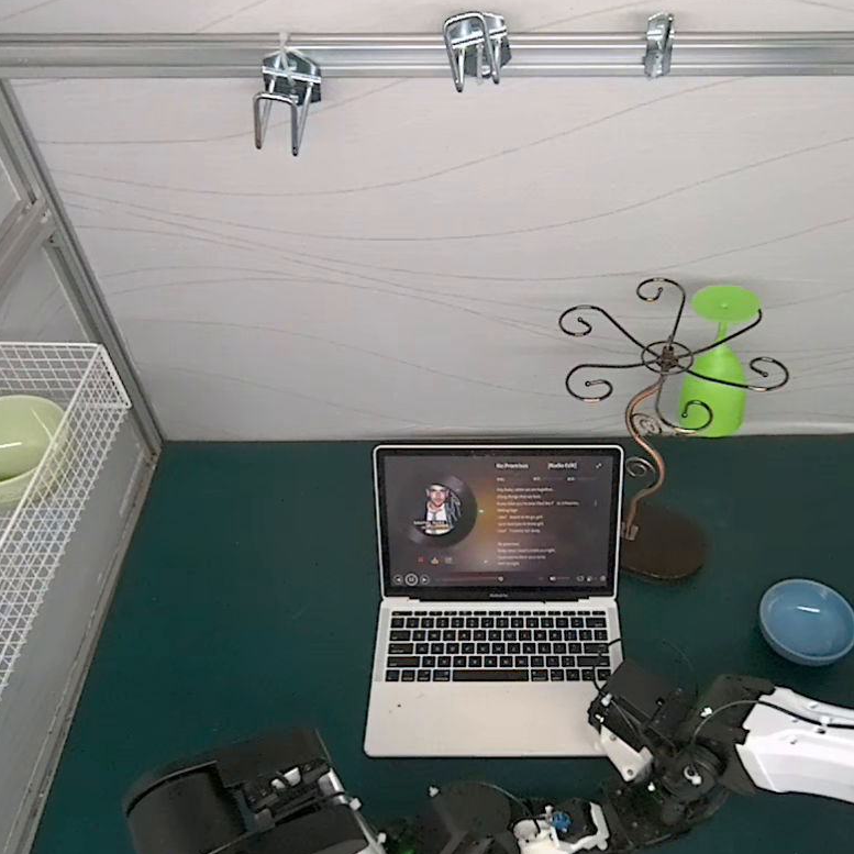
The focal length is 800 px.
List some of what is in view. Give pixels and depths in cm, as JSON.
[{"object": "green plastic goblet", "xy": [712, 395], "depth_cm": 97.6}, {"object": "dark metal cup stand", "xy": [667, 545], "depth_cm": 109.9}, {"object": "small metal hook", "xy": [657, 56], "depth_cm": 79.5}]
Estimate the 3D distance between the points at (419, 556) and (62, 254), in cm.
57.3
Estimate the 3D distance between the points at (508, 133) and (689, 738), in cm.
68.6
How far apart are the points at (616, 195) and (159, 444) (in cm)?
77.7
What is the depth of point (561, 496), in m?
0.999
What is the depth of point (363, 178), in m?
0.946
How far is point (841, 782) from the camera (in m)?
0.541
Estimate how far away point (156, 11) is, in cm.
81.2
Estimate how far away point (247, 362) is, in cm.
116.3
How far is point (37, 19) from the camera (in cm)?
82.1
